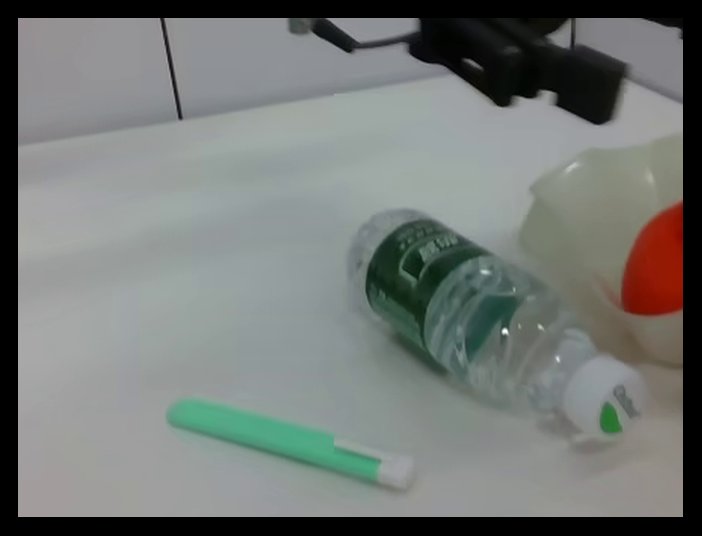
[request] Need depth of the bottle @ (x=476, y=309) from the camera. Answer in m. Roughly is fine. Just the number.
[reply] 0.41
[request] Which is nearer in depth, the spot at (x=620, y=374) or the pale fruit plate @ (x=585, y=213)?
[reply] spot at (x=620, y=374)
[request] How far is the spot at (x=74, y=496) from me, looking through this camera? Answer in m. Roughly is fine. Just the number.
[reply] 0.39
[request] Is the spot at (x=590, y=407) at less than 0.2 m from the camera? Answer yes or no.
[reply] no
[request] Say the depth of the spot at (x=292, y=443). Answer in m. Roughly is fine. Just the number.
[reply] 0.40
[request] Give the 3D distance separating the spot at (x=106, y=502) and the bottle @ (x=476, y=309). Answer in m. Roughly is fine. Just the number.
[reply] 0.18
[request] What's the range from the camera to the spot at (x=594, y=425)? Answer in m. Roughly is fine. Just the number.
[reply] 0.37
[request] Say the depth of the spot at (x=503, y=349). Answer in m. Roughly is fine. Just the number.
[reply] 0.41
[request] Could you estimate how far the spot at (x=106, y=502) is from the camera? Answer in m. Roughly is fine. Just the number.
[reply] 0.39
